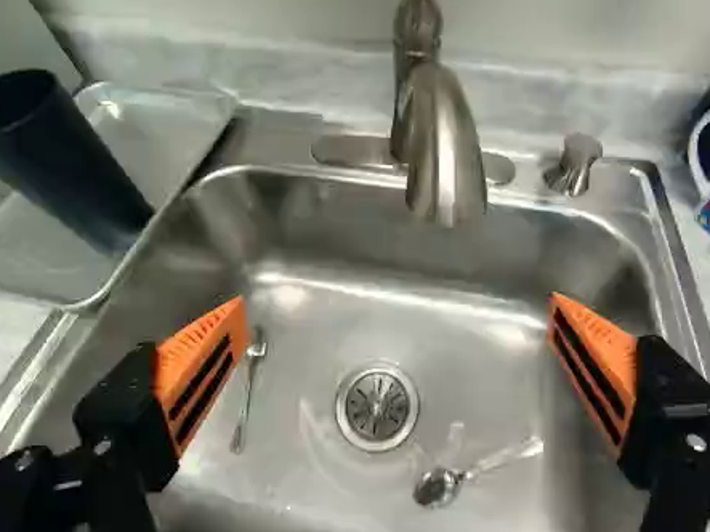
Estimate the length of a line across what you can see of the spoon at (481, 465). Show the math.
True span: about 17.1 cm
Opposite edges: (415, 499), (538, 437)
Span in the image = sqrt((538 - 415)^2 + (499 - 437)^2) = 138 px
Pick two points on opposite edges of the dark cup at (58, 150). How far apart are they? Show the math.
True span: about 8.4 cm
Opposite edges: (24, 195), (84, 118)
Span in the image = sqrt((84 - 24)^2 + (195 - 118)^2) = 98 px
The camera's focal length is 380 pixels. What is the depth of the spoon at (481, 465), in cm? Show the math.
Depth = focal length * true span / span in the image = 380 * 17.1 / 138 = 47.1 cm
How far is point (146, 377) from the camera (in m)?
0.119
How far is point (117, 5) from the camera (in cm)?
51.4
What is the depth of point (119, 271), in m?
0.372
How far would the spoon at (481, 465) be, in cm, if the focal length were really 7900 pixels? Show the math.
Depth = focal length * true span / span in the image = 7900 * 17.1 / 138 = 978.9 cm
